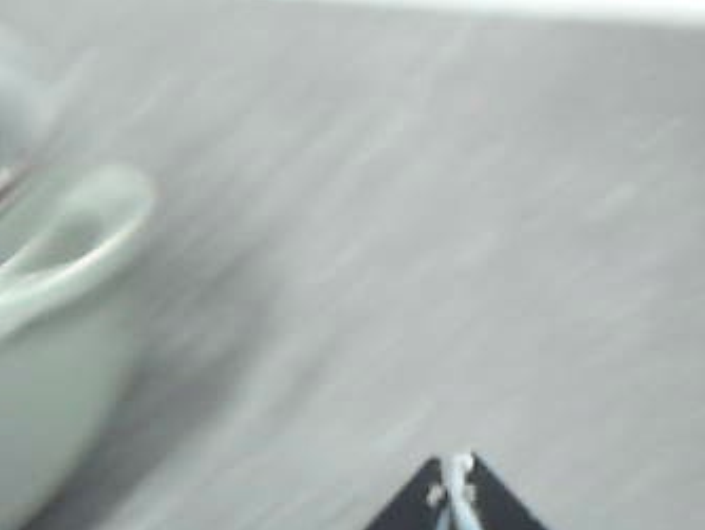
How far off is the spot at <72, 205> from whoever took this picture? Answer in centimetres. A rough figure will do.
35 centimetres.
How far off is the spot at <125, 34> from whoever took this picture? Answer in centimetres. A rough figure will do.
76 centimetres.
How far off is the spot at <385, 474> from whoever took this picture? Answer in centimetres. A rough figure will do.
39 centimetres.
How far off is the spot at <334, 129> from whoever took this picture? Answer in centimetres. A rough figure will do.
62 centimetres.
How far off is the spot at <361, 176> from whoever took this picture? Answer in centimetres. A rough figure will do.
57 centimetres.
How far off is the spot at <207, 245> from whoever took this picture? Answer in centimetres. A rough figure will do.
53 centimetres.
